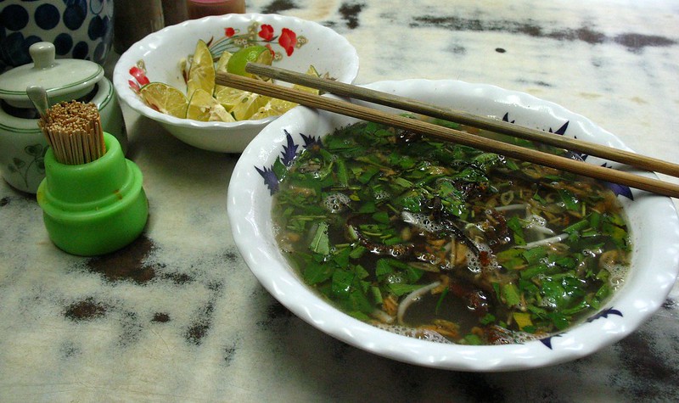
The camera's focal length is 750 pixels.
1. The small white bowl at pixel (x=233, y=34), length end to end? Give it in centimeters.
13.9 centimetres
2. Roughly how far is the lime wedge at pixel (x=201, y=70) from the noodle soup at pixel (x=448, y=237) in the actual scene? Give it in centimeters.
18.7 centimetres
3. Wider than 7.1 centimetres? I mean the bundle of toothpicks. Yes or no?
no
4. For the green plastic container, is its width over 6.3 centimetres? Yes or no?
no
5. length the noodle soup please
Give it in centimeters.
15.3 centimetres
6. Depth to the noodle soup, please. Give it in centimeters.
32.3 centimetres
